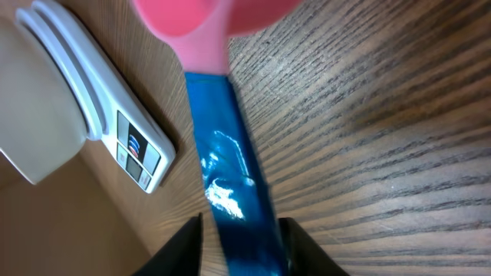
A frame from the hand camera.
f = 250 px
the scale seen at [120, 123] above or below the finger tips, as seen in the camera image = Above.
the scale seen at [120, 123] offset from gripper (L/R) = 11 cm left.
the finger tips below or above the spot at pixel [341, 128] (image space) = Below.
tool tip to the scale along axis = 14 cm.
